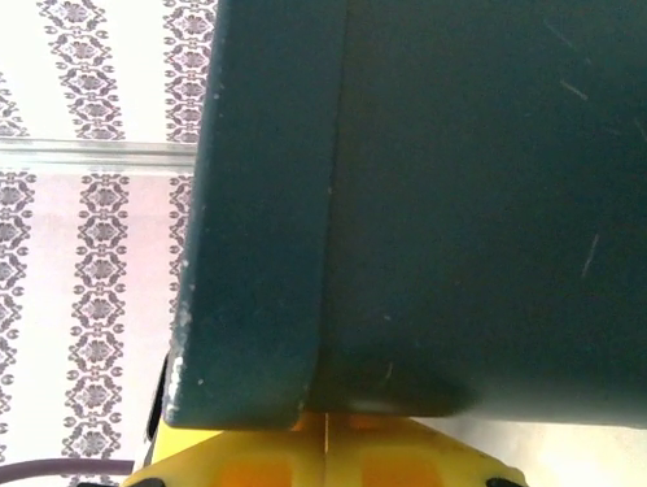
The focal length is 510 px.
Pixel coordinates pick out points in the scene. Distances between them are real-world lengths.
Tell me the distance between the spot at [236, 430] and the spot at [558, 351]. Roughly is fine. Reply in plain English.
In the real scene, the spot at [236, 430] and the spot at [558, 351] are separated by 4 cm, point to point.

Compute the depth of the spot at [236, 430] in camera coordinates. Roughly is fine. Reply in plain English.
The range from the camera to the spot at [236, 430] is 7 cm.

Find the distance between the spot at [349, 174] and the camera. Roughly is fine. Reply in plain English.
The spot at [349, 174] has a depth from the camera of 6 cm.

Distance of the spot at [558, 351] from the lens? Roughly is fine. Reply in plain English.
The camera sees the spot at [558, 351] at a depth of 7 cm.

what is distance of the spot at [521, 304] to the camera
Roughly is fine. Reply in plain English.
The spot at [521, 304] is at a depth of 7 cm.

